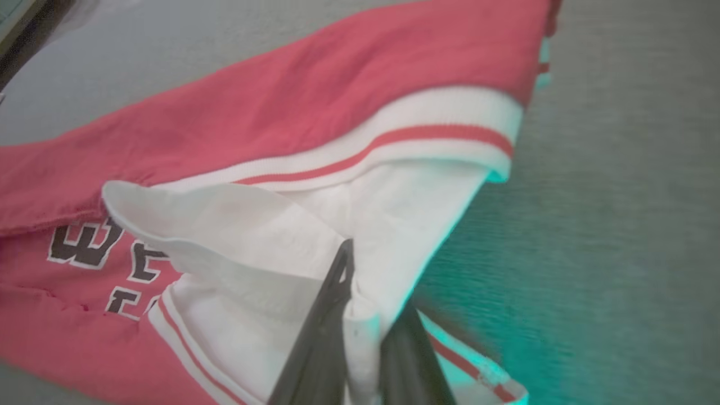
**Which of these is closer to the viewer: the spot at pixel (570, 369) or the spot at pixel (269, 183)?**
The spot at pixel (570, 369).

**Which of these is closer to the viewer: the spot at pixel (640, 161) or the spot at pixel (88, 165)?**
The spot at pixel (640, 161).

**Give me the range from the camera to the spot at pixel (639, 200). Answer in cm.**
10.0 cm.

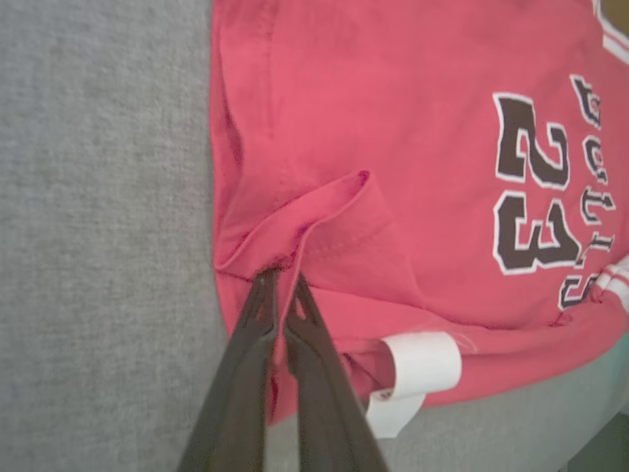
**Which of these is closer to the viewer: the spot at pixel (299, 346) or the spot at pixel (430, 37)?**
The spot at pixel (299, 346).

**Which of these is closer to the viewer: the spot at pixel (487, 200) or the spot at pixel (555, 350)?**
The spot at pixel (487, 200).

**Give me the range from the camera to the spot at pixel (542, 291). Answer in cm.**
19.8 cm.

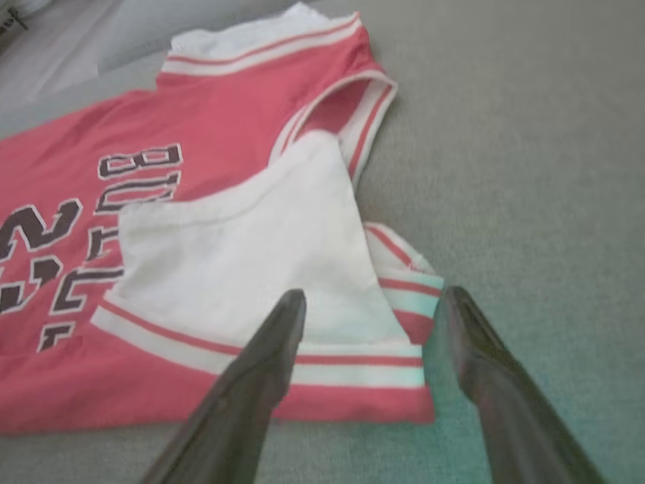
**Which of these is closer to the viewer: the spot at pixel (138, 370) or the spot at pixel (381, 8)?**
The spot at pixel (138, 370).

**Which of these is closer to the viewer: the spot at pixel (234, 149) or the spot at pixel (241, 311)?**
The spot at pixel (241, 311).

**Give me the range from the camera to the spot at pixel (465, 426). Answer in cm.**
12.1 cm.

